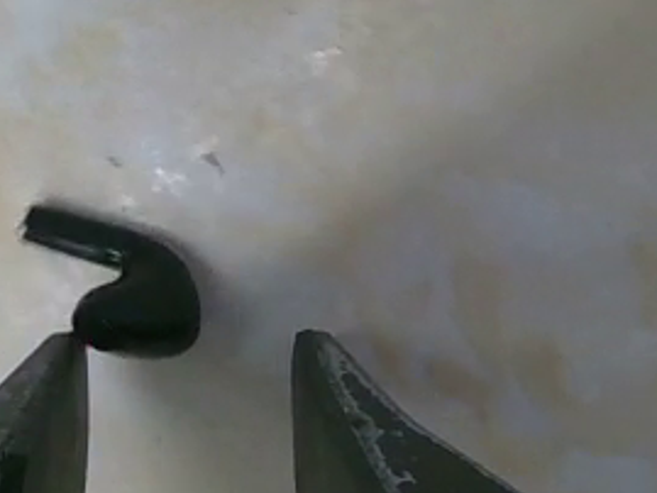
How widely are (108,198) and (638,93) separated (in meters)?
0.075

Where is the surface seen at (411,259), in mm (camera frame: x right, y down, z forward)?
(11, 2, 148)

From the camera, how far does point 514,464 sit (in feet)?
0.494

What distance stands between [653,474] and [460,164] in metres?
0.049

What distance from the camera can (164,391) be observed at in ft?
0.521

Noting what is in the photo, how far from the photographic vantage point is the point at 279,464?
0.517 feet

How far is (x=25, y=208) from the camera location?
15.8cm

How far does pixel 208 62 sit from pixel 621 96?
0.182ft

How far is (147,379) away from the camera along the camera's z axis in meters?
0.159

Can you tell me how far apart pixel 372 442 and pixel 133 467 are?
71mm

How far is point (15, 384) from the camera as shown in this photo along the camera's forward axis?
0.387 ft

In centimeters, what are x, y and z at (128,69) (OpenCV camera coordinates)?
(-2.9, -2.6, 15.1)

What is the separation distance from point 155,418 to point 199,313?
19 mm

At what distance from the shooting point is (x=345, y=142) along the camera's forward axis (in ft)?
0.482

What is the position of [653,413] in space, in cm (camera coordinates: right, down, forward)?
(4.2, 2.2, 14.6)

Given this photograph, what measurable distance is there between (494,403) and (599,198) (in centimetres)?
3.2

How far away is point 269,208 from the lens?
0.150 metres

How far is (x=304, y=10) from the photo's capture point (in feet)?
0.474
